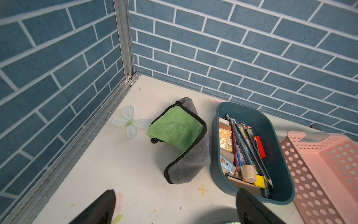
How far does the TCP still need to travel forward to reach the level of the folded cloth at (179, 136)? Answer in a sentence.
The along-axis distance from the fingertips to the folded cloth at (179, 136) works out to 0.20 m.
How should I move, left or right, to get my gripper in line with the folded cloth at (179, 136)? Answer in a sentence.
Measured against the claw, the folded cloth at (179, 136) lies right.
